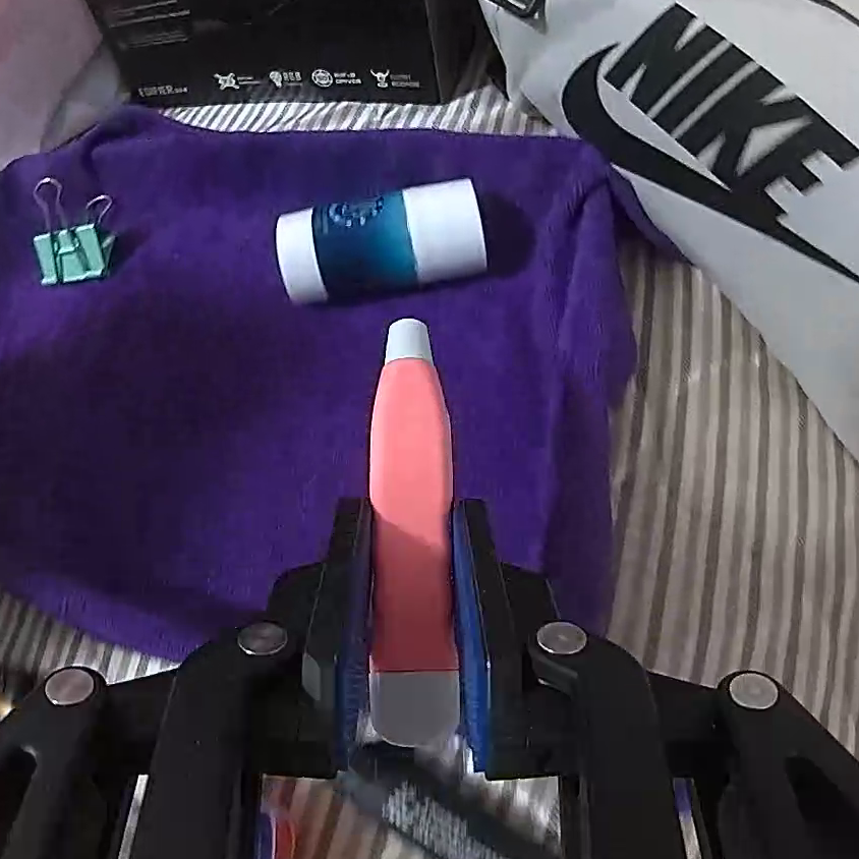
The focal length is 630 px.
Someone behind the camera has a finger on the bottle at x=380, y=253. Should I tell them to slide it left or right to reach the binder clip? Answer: left
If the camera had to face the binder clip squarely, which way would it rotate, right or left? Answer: left
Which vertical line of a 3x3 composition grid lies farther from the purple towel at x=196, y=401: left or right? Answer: right
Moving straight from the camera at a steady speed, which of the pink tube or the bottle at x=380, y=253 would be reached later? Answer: the bottle
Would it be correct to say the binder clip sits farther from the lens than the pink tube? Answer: yes
